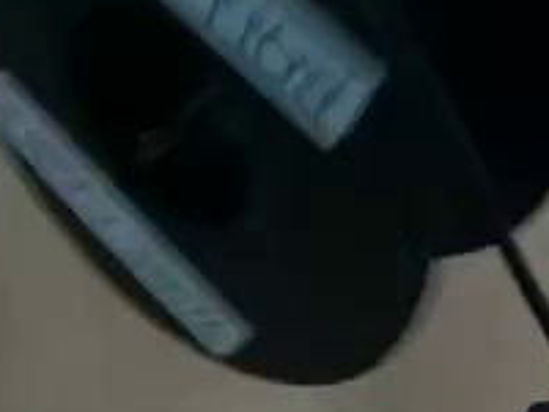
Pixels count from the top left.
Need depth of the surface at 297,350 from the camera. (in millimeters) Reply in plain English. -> The camera sees the surface at 297,350 at a depth of 101 mm.
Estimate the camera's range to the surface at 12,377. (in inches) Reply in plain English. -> The range from the camera to the surface at 12,377 is 8.7 in.
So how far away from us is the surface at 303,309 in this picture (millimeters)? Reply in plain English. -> The distance between the lens and the surface at 303,309 is 98 mm.
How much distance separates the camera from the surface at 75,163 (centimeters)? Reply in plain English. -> The range from the camera to the surface at 75,163 is 10.9 cm.
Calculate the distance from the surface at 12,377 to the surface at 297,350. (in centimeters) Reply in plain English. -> Straight-line distance, the surface at 12,377 to the surface at 297,350: 13.7 cm.
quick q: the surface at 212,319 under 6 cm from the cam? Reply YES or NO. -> NO
